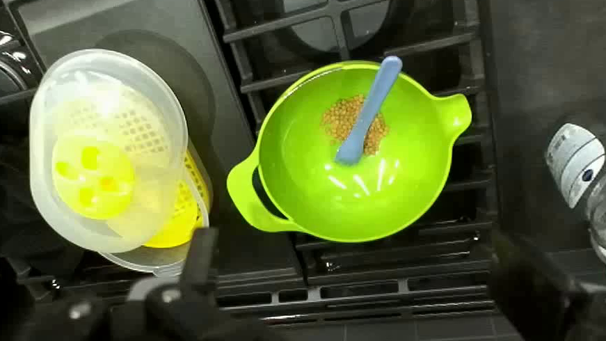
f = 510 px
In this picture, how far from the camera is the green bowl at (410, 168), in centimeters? 53.3
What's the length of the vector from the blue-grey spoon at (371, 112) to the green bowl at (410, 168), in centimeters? 7.7
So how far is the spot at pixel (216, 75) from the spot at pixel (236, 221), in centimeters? 20.2
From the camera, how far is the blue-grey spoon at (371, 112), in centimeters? 49.9
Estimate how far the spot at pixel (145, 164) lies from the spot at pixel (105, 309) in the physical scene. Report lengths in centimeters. 42.3
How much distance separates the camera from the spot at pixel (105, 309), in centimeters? 10.7
